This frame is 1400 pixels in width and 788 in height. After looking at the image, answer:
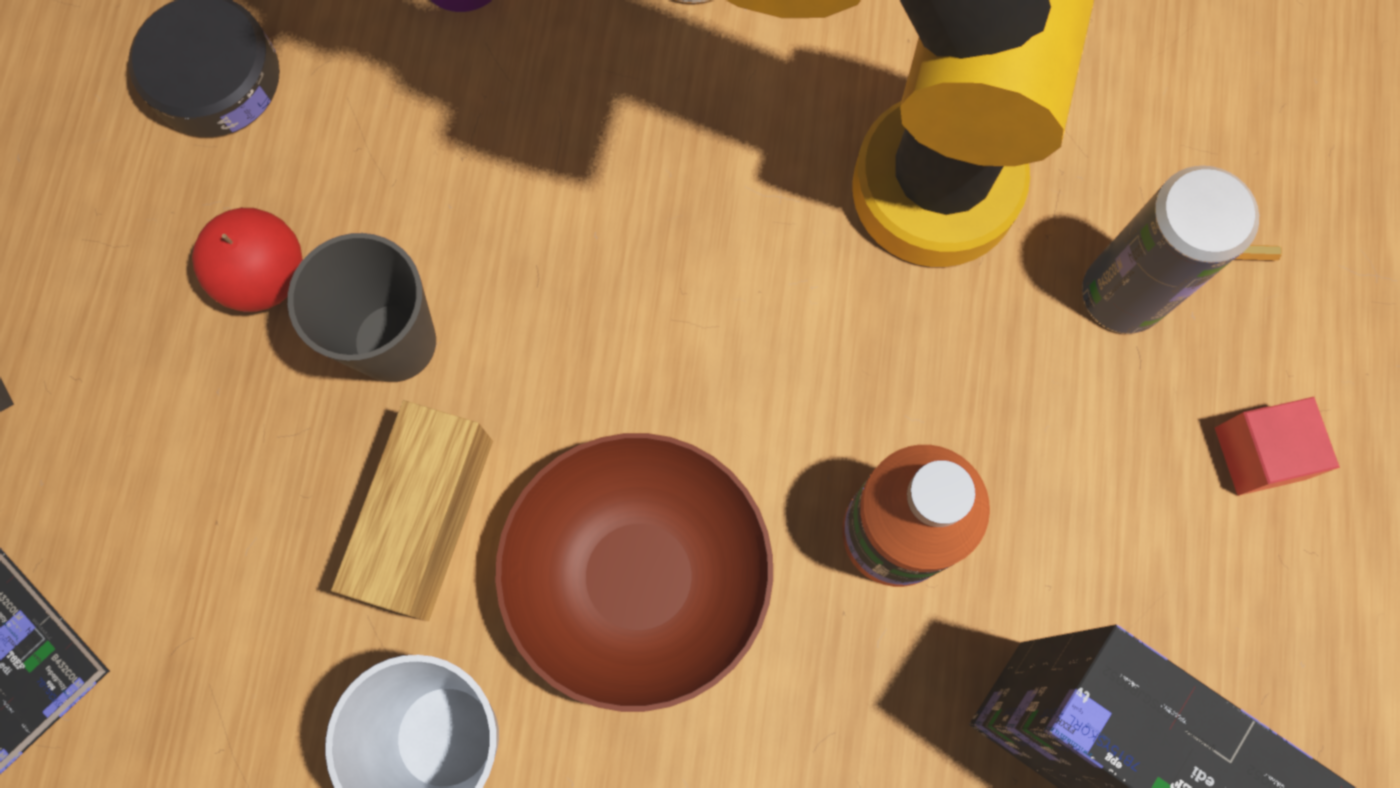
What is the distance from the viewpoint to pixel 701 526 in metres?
0.712

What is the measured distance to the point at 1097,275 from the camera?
72.2cm

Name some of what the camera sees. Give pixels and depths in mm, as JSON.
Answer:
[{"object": "block", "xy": [414, 511], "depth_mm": 671}, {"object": "bowl", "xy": [634, 572], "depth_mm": 710}]

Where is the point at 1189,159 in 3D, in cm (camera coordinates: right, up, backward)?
(31.1, 14.9, -77.7)

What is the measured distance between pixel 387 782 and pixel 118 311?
0.337 meters

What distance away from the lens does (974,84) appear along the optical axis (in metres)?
0.560

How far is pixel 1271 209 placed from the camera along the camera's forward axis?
769 millimetres

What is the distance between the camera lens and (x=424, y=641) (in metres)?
0.704

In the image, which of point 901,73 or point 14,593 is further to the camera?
point 901,73

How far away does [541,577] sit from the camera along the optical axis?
69.7 centimetres

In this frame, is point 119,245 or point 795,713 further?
point 119,245

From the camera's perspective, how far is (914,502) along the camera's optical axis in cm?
58.0

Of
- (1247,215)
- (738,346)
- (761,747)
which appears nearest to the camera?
(1247,215)

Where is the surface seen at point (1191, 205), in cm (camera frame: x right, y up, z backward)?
(25.1, 9.6, -62.6)

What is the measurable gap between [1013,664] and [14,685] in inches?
21.97

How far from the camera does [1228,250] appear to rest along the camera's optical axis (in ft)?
2.034

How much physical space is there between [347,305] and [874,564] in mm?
341

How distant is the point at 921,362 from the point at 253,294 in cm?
39.8
